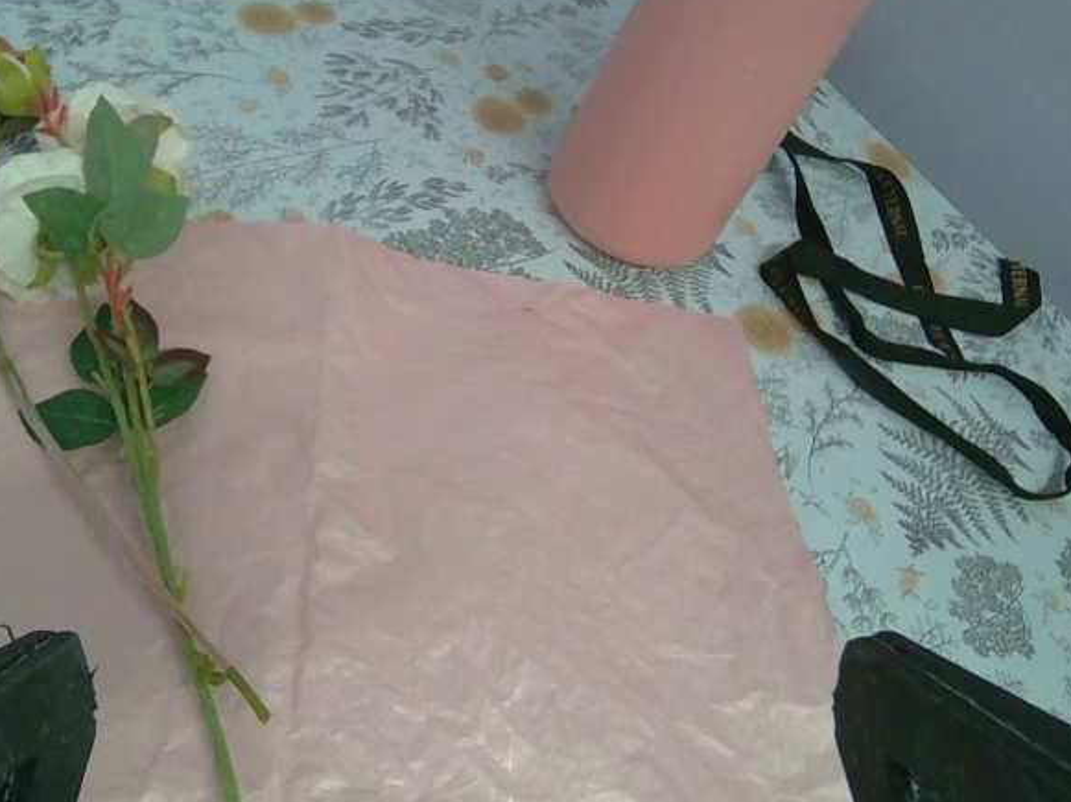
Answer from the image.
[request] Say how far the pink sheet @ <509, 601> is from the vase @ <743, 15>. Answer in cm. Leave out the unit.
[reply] 30.2
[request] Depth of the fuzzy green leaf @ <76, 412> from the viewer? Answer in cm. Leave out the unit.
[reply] 35.5
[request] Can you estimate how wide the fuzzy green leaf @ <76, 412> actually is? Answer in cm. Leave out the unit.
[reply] 2.7
